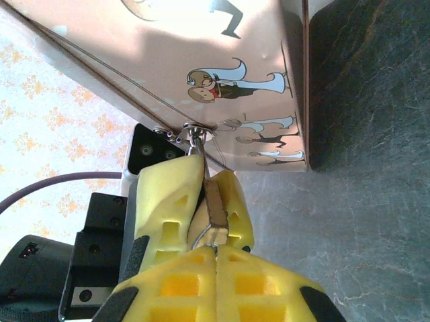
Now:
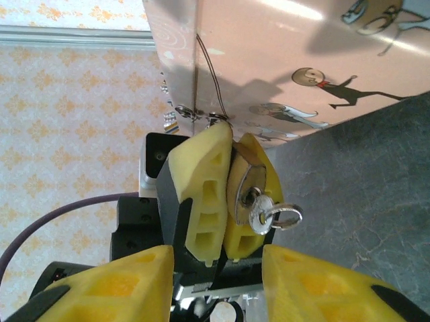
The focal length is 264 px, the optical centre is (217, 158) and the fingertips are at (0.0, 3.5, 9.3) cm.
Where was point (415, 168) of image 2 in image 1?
[415, 235]
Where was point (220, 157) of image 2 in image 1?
[185, 199]
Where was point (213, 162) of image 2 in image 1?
[176, 203]
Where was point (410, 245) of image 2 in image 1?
[393, 313]
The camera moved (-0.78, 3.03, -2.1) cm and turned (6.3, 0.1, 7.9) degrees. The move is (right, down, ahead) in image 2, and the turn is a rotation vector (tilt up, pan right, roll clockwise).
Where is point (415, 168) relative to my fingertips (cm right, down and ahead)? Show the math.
In image 1: (415, 235)
Lens distortion: small
Without the rotation = (415, 235) rotated by (-6.3, -0.1, -7.9) degrees = (432, 238)
Disparity in y = 238 − 168 = 70 px
Pixels from centre = 238 − 158 = 80 px
Depth = (focal length × move down − pixels from centre × move ahead) ÷ disparity = (264 × 3.03 − 80 × (-2.1)) ÷ 70 = (799.92 − (-168)) ÷ 70 = 967.92 ÷ 70 = 13.8 cm
Right of the camera ≈ 10.5 cm
Down from the camera ≈ 0.5 cm
Offset = (right, down, depth) − fingertips = (10.5, 0.5, 13.8) − (0.0, 3.5, 9.3) = (10.5, -3.0, 4.5) cm
If I closed now, would that point be between the fingertips? no
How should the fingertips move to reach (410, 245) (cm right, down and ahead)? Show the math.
In image 1: (393, 313)
Lens distortion: small
Without the rotation = (393, 313) rotated by (-6.3, -0.1, -7.9) degrees = (428, 326)
Disparity in y = 326 − 245 = 81 px
Pixels from centre = 326 − 158 = 168 px
Depth = (focal length × move down − pixels from centre × move ahead) ÷ disparity = (264 × 3.03 − 168 × (-2.1)) ÷ 81 = (799.92 − (-352.8)) ÷ 81 = 1152.72 ÷ 81 = 14.2 cm
Right of the camera = (x − centre x) × depth ÷ focal length = (410 − 217) × 14.2 ÷ 264 = 10.4 cm
Down from the camera = (y − centre y) × depth ÷ focal length = (245 − 158) × 14.2 ÷ 264 = 4.7 cm
Offset = (right, down, depth) − fingertips = (10.4, 4.7, 14.2) − (0.0, 3.5, 9.3) = (10.4, 1.2, 4.9) cm
If I closed now, would that point be between the fingertips? no
